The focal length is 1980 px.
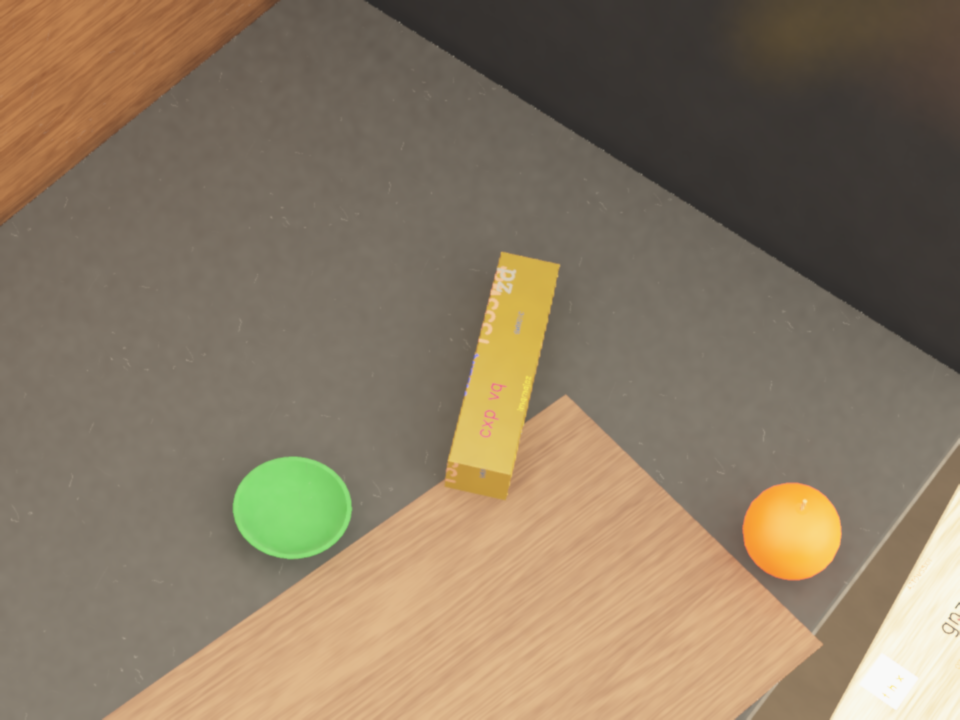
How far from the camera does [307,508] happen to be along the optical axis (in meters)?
1.39

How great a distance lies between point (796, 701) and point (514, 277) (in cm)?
71.8

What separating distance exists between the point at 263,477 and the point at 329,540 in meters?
0.07

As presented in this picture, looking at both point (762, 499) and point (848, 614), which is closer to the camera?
point (762, 499)

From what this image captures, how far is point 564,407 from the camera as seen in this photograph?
145.8 cm

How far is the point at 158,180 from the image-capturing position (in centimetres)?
154.7

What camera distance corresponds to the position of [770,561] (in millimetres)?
1357

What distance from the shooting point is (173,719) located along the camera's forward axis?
4.233ft

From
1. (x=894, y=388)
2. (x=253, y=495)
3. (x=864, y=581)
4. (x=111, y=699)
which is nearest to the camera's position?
(x=111, y=699)

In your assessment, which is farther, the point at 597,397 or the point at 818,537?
the point at 597,397

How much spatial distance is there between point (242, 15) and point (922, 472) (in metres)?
0.67

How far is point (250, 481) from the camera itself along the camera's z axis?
1.38 meters

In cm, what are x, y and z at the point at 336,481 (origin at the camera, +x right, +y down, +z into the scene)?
(-10.0, 8.5, 138.4)

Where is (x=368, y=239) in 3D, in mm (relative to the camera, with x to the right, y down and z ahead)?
(-86, -93, 1532)

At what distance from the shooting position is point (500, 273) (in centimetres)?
147.7

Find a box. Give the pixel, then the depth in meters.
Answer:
(502, 377), 1.423 meters

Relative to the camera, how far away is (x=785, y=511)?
135.2 cm

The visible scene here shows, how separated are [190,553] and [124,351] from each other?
0.581ft
